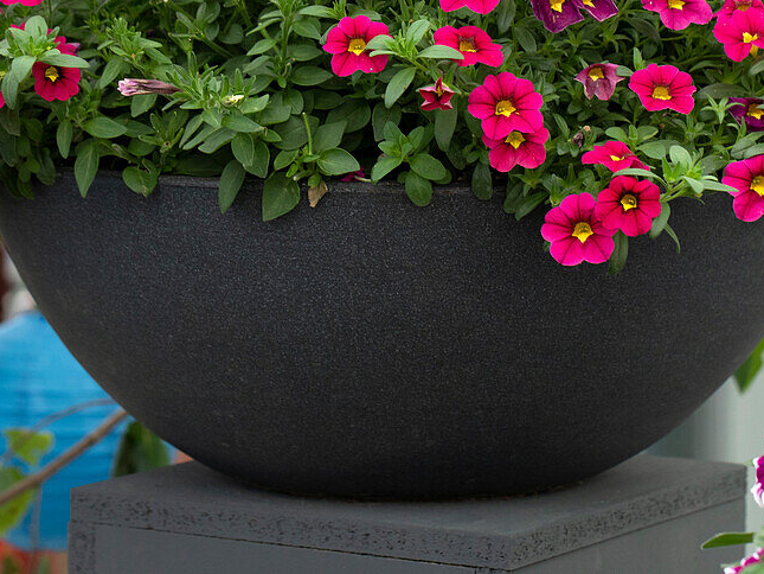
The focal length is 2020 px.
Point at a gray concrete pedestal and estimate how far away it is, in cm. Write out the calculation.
Position in the image: (408, 534)
Opposite edges: (75, 534), (742, 523)
Span in pixels = sqrt((742 - 75)^2 + (534 - 523)^2) = 667 px
Physical span ≈ 34.5 cm
Distance = focal length * physical span / span in pixels = 2020 * 34.5 / 667 = 104.5 cm
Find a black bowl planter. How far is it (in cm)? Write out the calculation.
Position in the image: (395, 331)
Opposite edges: (43, 312), (753, 344)
Span in pixels = sqrt((753 - 43)^2 + (344 - 312)^2) = 711 px
Physical span ≈ 35.0 cm
Distance = focal length * physical span / span in pixels = 2020 * 35.0 / 711 = 99.4 cm
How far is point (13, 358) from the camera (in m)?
1.731
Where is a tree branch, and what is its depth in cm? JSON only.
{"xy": [15, 491], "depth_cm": 145.4}
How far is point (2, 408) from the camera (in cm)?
170.7
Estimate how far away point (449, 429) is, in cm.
99.8
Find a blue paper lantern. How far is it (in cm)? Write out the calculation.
Position in the image: (23, 406)
Opposite edges: (14, 317), (49, 549)
Span in pixels = sqrt((49 - 14)^2 + (549 - 317)^2) = 235 px
Physical span ≈ 20.1 cm
Distance = focal length * physical span / span in pixels = 2020 * 20.1 / 235 = 172.8 cm
